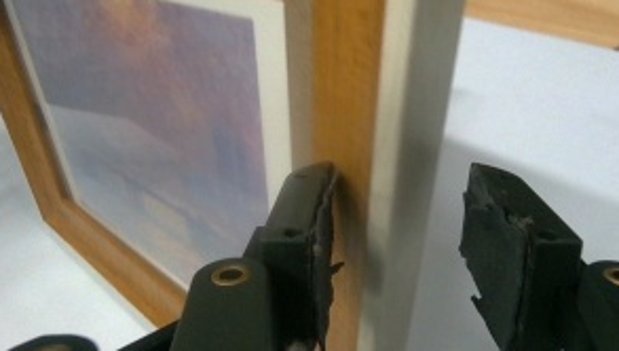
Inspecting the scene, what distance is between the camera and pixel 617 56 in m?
0.269

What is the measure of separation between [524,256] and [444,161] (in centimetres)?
18.9

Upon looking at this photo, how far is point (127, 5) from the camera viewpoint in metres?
0.142

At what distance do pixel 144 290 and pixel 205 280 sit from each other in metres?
0.180

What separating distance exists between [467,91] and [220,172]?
19.9 cm

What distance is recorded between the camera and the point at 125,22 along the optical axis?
148 mm

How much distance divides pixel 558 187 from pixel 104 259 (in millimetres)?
240

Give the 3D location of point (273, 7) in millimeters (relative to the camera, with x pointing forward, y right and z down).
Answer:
(91, -7, -33)

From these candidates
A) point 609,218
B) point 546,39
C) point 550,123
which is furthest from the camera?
point 546,39

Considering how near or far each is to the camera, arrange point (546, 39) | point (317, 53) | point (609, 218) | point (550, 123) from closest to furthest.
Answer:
point (317, 53) → point (609, 218) → point (550, 123) → point (546, 39)

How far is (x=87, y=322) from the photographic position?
0.255 m

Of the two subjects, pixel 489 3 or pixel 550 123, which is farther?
pixel 489 3

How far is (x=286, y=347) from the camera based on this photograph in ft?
0.245

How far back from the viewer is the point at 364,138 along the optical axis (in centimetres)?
8.4

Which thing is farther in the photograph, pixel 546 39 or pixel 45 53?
pixel 546 39

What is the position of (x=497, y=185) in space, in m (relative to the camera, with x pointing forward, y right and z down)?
(0.090, 0.038, 0.002)

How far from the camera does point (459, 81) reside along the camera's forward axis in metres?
0.293

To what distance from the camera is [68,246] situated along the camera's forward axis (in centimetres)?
29.6

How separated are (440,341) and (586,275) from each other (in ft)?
0.463

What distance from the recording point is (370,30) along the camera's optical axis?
0.076 m

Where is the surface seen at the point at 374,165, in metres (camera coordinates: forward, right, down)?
(0.085, 0.012, -0.002)

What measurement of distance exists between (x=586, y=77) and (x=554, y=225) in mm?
241

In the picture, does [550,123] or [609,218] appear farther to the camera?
[550,123]
